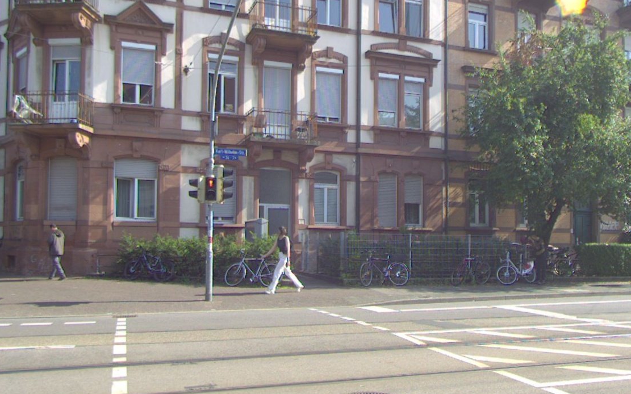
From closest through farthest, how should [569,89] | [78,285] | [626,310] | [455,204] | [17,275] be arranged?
[626,310]
[78,285]
[17,275]
[569,89]
[455,204]

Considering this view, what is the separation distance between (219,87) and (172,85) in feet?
5.85

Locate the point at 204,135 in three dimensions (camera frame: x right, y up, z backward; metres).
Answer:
(-3.89, 2.07, -19.51)

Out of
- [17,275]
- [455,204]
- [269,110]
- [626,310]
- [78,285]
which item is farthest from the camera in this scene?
[455,204]

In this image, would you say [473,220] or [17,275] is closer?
[17,275]

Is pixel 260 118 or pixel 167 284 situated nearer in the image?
pixel 167 284

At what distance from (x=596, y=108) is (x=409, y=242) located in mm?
8102

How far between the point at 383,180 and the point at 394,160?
850 millimetres

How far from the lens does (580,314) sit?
10.2 m

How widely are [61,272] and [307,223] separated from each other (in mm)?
8556

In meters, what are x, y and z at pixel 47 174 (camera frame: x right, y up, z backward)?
(-8.88, 0.70, -18.40)

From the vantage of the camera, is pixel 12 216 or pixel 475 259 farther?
pixel 12 216

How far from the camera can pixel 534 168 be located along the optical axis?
1768cm

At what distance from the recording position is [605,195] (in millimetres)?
18731

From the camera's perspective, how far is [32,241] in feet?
59.0

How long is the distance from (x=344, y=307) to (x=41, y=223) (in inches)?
467

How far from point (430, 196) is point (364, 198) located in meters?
2.92

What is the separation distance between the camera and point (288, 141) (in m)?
20.6

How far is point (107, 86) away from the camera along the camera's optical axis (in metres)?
18.4

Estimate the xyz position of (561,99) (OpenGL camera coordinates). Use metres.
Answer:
(8.08, 3.06, -18.65)

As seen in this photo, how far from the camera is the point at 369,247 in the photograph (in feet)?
56.0

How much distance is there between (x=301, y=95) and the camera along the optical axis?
21.0m

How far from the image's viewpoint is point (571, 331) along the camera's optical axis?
8.63m
